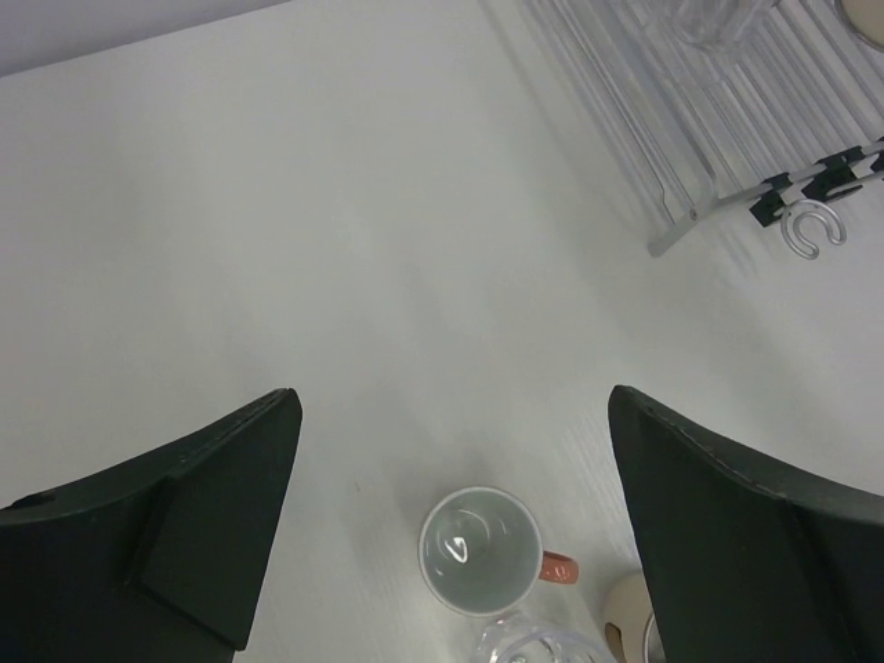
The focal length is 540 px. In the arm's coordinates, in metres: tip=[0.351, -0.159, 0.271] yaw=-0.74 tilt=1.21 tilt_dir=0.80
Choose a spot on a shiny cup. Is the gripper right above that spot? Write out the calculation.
Shiny cup: pixel (484, 558)
Going straight down, the gripper lands at: (426, 476)
Error right in the picture: about 0.039 m
Error up in the picture: about -0.055 m
Picture right, in the arm's axes = (cos(yaw), sin(yaw)) = (cos(-0.74), sin(-0.74)) = (0.738, -0.674)
Picture up, in the arm's axes = (-sin(yaw), cos(yaw)) = (0.674, 0.738)
Move = error right * picture right + error up * picture up = 0.039 * (0.738, -0.674) + (-0.055) * (0.674, 0.738) = (-0.008, -0.067) m
Target = tip + move = (0.351, -0.159) + (-0.008, -0.067) = (0.343, -0.226) m
Distance to move = sqrt((-0.008)^2 + (-0.067)^2) = 0.067 m
Lined up (within 0.02 m)? 0.067 >= 0.02, so no
